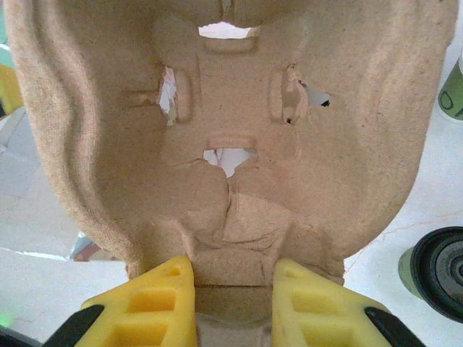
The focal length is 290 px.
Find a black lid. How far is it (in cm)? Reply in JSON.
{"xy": [436, 263], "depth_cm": 26.3}
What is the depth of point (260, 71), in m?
0.111
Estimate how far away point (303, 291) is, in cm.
7.2
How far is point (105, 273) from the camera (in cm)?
47.5
